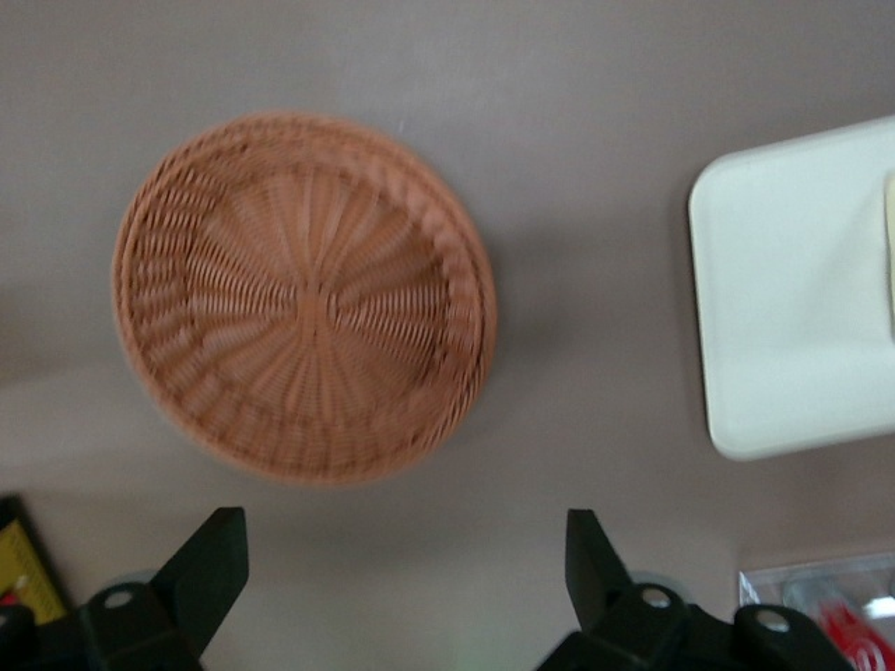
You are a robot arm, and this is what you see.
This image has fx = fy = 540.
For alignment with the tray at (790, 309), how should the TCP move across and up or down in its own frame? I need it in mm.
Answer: Shift 303 mm right and 31 mm up.
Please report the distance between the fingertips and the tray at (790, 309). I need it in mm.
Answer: I estimate 429 mm.
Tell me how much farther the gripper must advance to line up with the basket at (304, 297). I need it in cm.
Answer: Around 29.7 cm forward.
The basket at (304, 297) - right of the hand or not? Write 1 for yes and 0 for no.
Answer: 0
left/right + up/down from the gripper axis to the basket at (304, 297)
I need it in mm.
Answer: Shift 108 mm left and 42 mm up.
